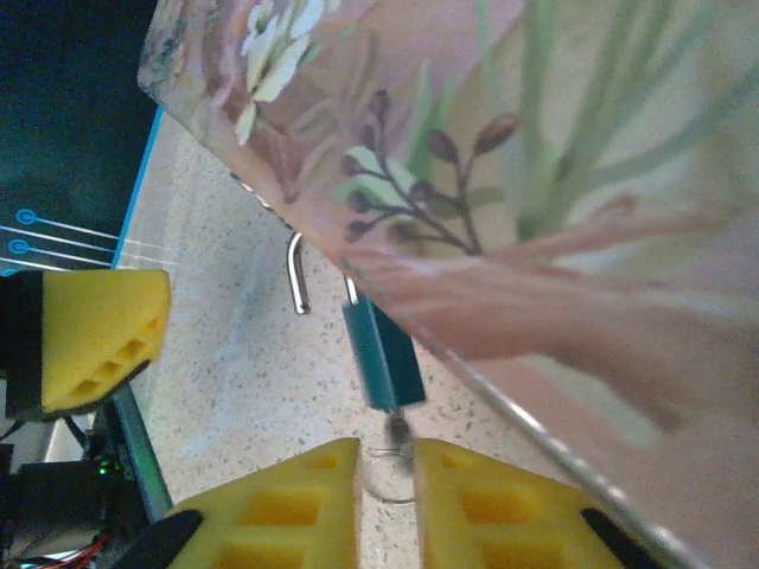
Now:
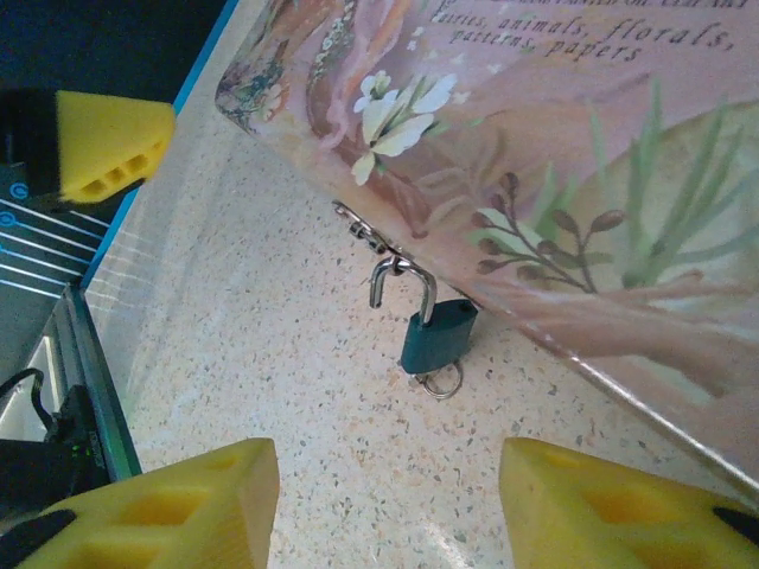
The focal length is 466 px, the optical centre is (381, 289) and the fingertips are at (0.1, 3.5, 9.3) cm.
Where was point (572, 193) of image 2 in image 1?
[450, 102]
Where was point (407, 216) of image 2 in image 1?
[281, 176]
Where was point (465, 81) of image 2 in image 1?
out of view
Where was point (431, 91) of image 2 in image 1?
[307, 5]
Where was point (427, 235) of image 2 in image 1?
[298, 197]
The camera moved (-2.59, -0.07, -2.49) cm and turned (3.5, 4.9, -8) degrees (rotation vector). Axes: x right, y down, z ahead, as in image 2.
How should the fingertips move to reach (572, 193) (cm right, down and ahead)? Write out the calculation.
Match in image 1: (450, 102)
Lens distortion: small
Without the rotation = (450, 102) rotated by (-3.5, -4.9, 8) degrees = (431, 144)
Disparity in x = 431 − 572 = -141 px
Pixels from centre = 431 − 381 = 50 px
Depth = (focal length × move right − pixels from centre × move ahead) / disparity = (466 × (-2.59) − 50 × (-2.49)) / (-141) = (-1206.94 − (-124.5)) / (-141) = -1082.44 / (-141) = 7.7 cm
Right of the camera = (x − centre x) × depth / focal length = (572 − 381) × 7.7 / 466 = 3.2 cm
Down from the camera = (y − centre y) × depth / focal length = (193 − 289) × 7.7 / 466 = -1.6 cm
From the fingertips = (right, down, depth) − fingertips = (3.2, -1.6, 7.7) − (0.1, 3.5, 9.3) = (3.1, -5.1, -1.6) cm
Between the fingers? no
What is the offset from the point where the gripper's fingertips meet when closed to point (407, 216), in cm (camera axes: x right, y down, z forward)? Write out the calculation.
Match in image 1: (281, 176)
Lens distortion: small
Without the rotation = (281, 176) rotated by (-3.5, -4.9, 8) degrees = (255, 188)
Disparity in x = 255 − 407 = -152 px
Pixels from centre = 255 − 381 = -126 px
Depth = (focal length × move right − pixels from centre × move ahead) / disparity = (466 × (-2.59) − (-126) × (-2.49)) / (-152) = (-1206.94 − 313.74) / (-152) = -1520.68 / (-152) = 10.0 cm
Right of the camera = (x − centre x) × depth / focal length = (407 − 381) × 10.0 / 466 = 0.6 cm
Down from the camera = (y − centre y) × depth / focal length = (216 − 289) × 10.0 / 466 = -1.6 cm
From the fingertips = (right, down, depth) − fingertips = (0.6, -1.6, 10.0) − (0.1, 3.5, 9.3) = (0.5, -5.1, 0.7) cm
Between the fingers? no
